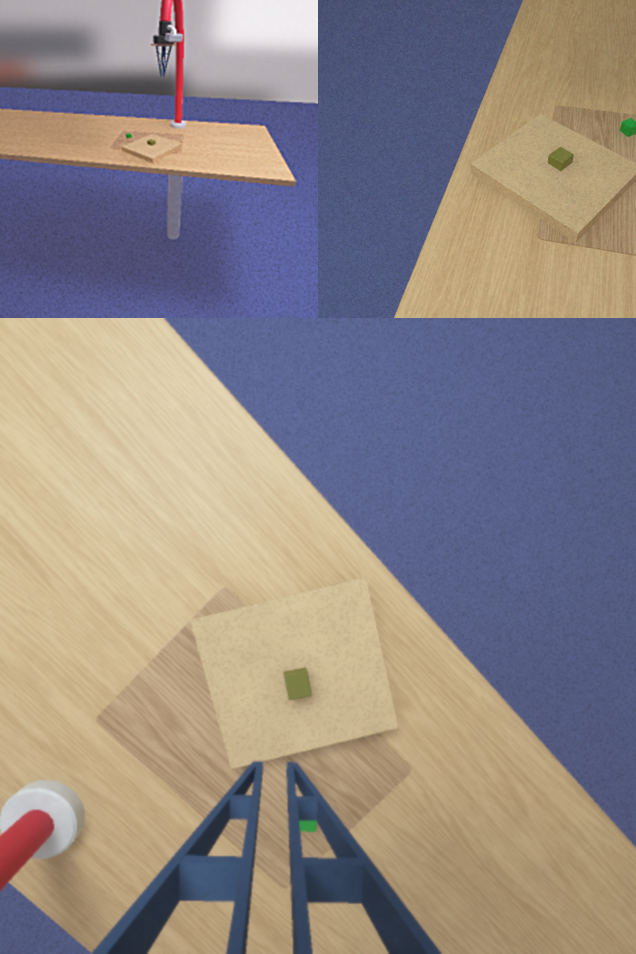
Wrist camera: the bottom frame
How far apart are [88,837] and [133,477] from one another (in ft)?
1.45

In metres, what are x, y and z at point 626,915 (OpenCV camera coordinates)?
(0.411, 0.376, 0.553)

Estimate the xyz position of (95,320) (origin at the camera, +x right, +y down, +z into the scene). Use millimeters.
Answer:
(-241, -339, 391)

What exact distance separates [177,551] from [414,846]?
1.555ft

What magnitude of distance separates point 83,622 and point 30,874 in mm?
331

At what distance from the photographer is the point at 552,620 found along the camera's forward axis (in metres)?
1.36

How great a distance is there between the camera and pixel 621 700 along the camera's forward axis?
1.43 m

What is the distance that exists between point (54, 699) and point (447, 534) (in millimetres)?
1198

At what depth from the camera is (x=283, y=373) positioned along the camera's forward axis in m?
1.17

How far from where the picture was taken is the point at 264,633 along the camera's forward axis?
42.6 cm

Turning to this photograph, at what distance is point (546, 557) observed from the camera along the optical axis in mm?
1337

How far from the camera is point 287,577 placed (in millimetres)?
447

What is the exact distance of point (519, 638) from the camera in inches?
53.54

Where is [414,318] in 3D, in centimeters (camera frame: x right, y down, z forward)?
(29.2, -97.2, 119.9)

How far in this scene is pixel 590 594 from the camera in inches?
53.93

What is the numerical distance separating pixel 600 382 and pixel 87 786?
5.739 ft

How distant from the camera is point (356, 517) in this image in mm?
1247

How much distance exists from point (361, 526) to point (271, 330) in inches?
25.50
